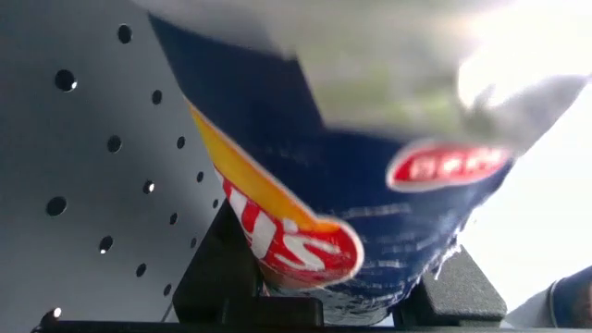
What depth would a depth sensor at the camera report for point [180, 117]? (Unit: inches)
4.7 inches
What depth would a depth sensor at the camera report for point [30, 290]? (Unit: inches)
2.9 inches
What depth would a depth sensor at the camera report for point [154, 50]? (Unit: inches)
3.9 inches
What's the as-the-crow-flies distance from point [30, 290] to point [154, 50]? (Unit: inches)
3.0 inches
